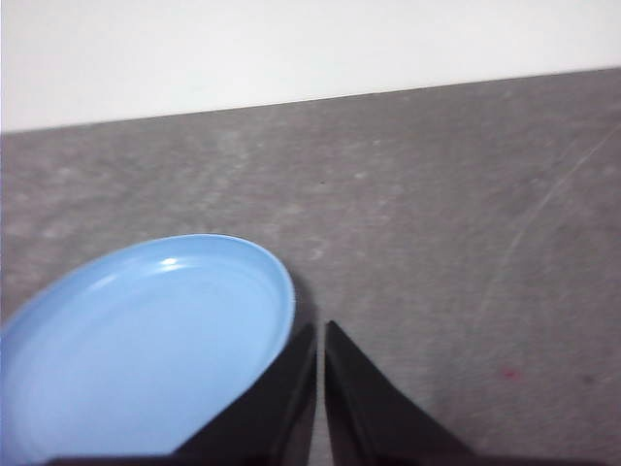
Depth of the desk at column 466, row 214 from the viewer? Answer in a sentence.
The estimated depth of the desk at column 466, row 214 from the camera is 37.2 cm.
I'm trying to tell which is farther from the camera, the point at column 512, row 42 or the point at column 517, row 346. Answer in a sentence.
Checking the point at column 512, row 42 against the point at column 517, row 346, the farther from the camera turns out to be the point at column 512, row 42.
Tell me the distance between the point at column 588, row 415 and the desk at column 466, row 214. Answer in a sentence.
A straight line from the point at column 588, row 415 to the desk at column 466, row 214 would be 19.1 cm long.
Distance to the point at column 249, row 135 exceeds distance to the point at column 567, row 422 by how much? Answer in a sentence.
From the viewpoint, the point at column 249, row 135 is farther than the point at column 567, row 422 by approximately 40.2 cm.
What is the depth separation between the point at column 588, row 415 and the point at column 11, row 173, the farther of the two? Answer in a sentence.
The point at column 11, row 173 sits deeper in the scene than the point at column 588, row 415, by 41.3 cm.
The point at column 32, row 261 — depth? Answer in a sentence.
The camera sees the point at column 32, row 261 at a depth of 41.3 cm.
